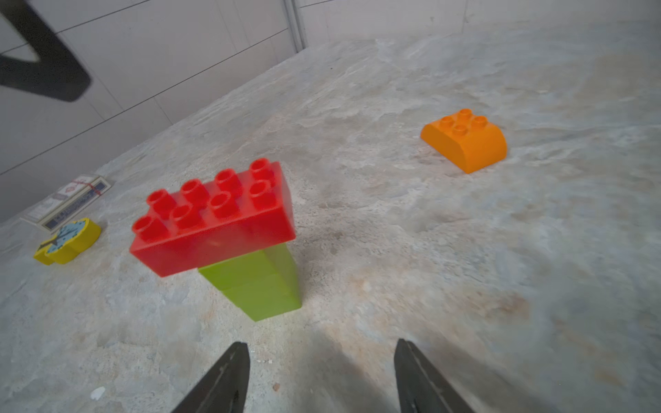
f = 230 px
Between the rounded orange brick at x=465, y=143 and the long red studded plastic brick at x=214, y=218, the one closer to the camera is the long red studded plastic brick.
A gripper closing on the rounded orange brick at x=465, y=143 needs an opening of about 0.05 metres.
